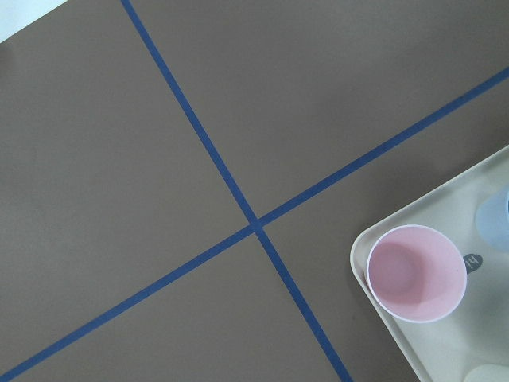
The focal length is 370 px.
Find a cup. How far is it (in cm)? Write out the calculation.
Location: (416, 270)
Edges: (380, 237), (452, 310)
Span in the image = √((452 − 380)² + (310 − 237)²) = 103 px
Physical span ≈ 9.6 cm
Distance from the camera = focal length × physical span ÷ span in the image = 370 × 9.6 ÷ 103 = 34.5 cm
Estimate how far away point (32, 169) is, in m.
0.457
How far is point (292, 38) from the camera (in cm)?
44.7
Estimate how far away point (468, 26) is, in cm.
42.0
